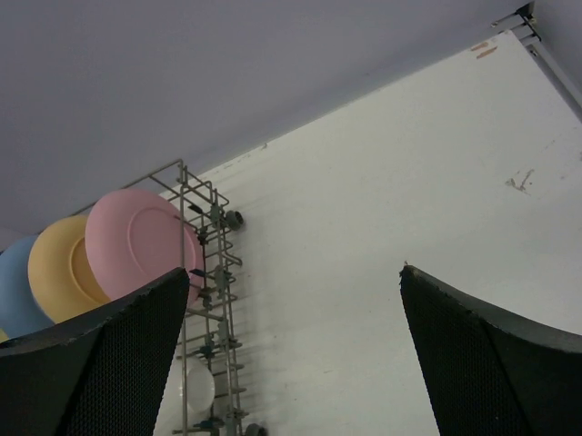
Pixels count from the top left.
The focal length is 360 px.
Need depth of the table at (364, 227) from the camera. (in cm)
52

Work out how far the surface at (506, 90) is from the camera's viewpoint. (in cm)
50

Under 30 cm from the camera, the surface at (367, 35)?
No

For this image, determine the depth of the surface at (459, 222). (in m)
0.46

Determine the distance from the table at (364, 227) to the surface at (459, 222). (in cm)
13

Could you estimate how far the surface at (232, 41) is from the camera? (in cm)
53

